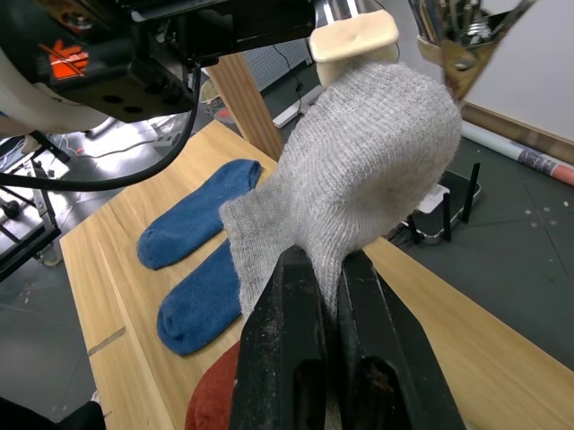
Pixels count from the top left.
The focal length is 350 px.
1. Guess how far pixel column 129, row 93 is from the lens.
Approximately 4.0 inches
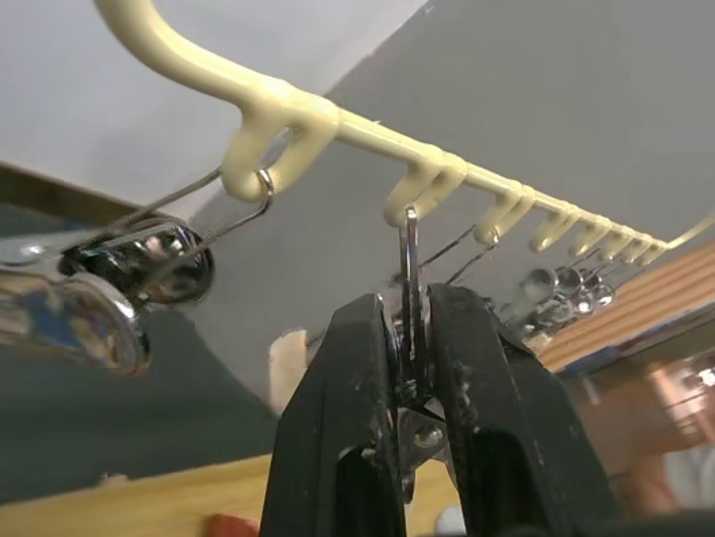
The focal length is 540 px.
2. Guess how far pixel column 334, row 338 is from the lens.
Approximately 3.3 inches
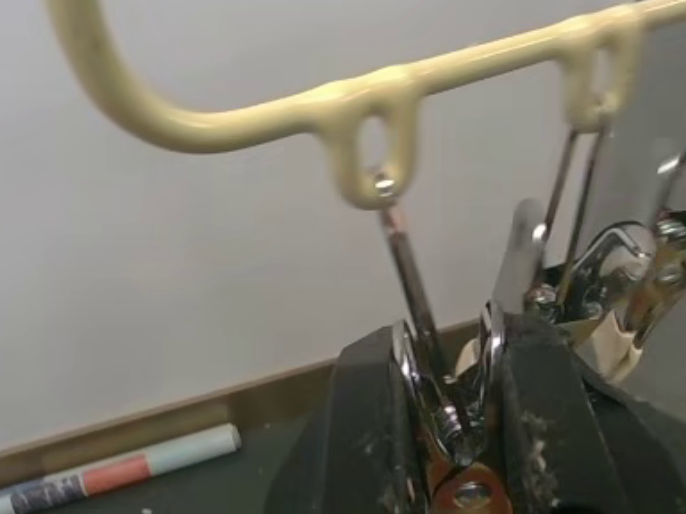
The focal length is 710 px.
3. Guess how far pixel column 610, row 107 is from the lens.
Approximately 4.3 inches
